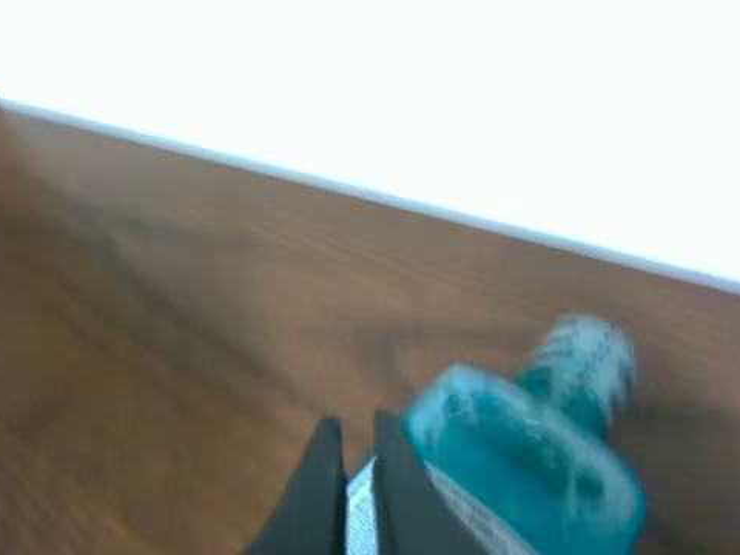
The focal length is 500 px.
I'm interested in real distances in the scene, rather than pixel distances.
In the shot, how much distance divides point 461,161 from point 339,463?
0.708 ft

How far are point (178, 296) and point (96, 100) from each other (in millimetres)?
239

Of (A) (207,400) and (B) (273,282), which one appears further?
(B) (273,282)

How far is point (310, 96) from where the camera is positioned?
0.28 metres

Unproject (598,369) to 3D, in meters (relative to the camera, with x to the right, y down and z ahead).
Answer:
(0.075, 0.030, 0.168)

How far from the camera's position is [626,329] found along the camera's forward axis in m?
0.22

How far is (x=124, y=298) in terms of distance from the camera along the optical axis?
26.0 centimetres

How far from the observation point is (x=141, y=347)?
234 mm

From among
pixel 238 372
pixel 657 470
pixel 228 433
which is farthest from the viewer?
pixel 238 372

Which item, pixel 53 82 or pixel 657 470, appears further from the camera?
pixel 53 82

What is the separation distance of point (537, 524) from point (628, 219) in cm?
16.0

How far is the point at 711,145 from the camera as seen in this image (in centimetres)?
20.3

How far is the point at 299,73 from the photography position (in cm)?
27.6

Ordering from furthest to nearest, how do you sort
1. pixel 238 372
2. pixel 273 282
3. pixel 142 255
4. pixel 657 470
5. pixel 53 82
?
pixel 53 82 > pixel 142 255 > pixel 273 282 > pixel 238 372 > pixel 657 470

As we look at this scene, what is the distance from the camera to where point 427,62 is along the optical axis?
0.24 meters

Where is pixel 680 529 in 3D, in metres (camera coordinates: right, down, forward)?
(0.098, 0.080, 0.163)

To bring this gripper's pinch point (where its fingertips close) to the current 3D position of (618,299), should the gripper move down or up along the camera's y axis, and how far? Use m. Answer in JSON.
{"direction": "up", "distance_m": 0.024}

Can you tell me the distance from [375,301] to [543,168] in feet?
0.34

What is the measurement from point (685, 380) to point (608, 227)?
7.9cm

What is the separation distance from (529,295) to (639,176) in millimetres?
70

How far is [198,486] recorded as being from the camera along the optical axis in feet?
0.60

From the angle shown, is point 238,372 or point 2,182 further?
point 2,182

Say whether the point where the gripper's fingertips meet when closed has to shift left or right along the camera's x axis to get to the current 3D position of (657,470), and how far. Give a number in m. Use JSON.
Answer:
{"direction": "right", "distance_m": 0.104}

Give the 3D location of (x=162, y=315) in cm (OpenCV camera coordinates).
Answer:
(-10.5, 1.9, 24.8)

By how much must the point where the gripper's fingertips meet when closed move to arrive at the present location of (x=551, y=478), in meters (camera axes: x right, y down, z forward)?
(0.055, 0.021, 0.046)

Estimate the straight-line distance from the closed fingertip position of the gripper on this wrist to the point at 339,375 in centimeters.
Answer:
12.1

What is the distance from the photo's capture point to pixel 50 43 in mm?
374
